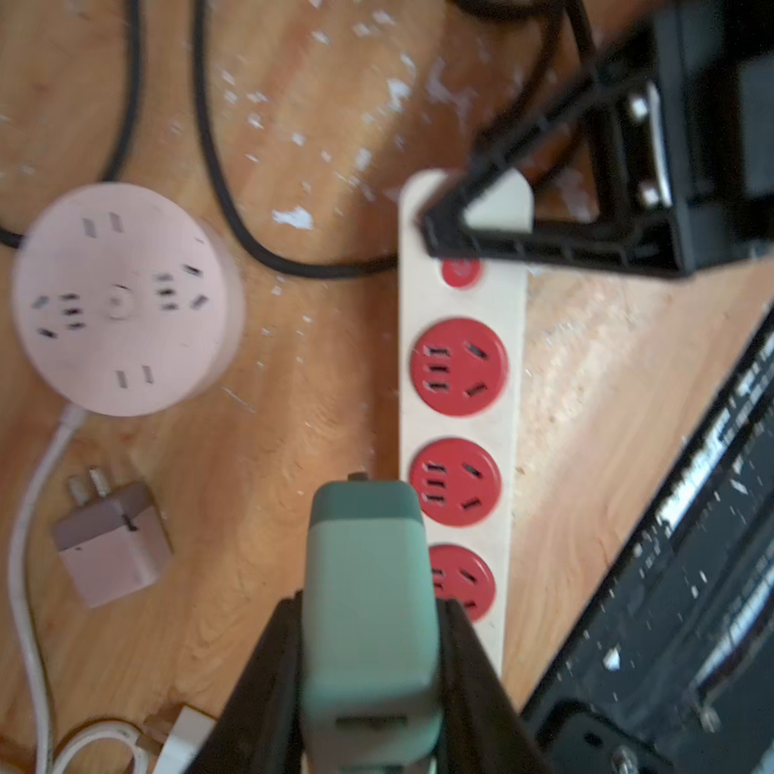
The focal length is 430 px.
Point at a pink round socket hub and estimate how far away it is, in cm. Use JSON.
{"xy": [128, 301], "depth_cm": 19.8}
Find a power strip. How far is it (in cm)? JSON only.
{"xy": [459, 366], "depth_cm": 16.6}
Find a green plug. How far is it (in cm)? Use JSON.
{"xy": [366, 537], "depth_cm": 8.7}
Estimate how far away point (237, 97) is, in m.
0.218
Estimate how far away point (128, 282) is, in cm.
19.8
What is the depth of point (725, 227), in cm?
12.3
